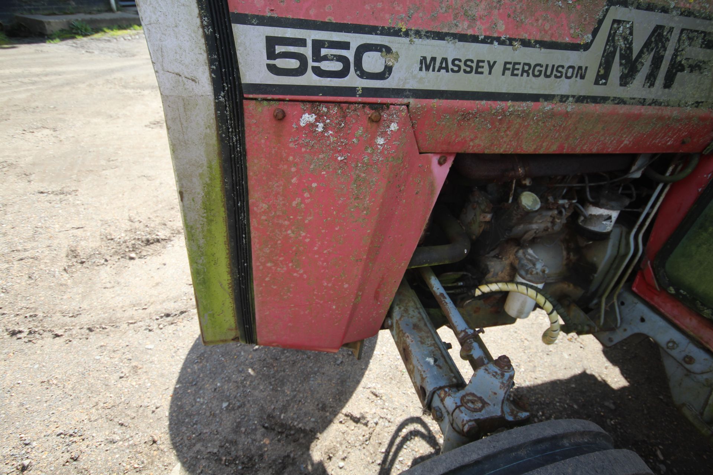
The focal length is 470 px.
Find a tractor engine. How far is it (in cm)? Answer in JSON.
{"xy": [542, 231], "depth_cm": 113.3}
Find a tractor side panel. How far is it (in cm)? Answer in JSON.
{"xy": [331, 218], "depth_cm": 84.8}
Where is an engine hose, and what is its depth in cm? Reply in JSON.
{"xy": [537, 298], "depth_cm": 106.5}
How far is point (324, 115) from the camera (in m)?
0.764
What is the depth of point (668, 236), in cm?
111.7
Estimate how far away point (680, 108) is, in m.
0.931
